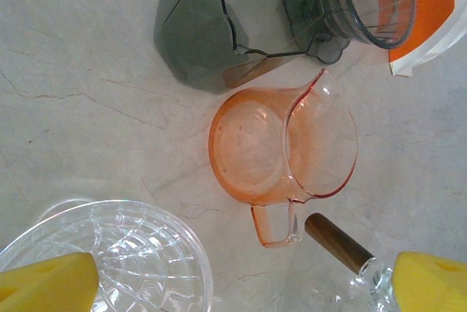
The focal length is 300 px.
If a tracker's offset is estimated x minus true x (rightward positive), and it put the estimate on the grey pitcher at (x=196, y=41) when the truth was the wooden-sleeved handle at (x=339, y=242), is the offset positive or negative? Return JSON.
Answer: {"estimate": "negative"}
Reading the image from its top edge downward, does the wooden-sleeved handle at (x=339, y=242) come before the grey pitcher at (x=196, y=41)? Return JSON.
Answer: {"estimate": "no"}
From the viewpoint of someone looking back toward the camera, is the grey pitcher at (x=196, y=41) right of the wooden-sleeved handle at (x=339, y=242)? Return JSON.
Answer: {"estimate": "yes"}
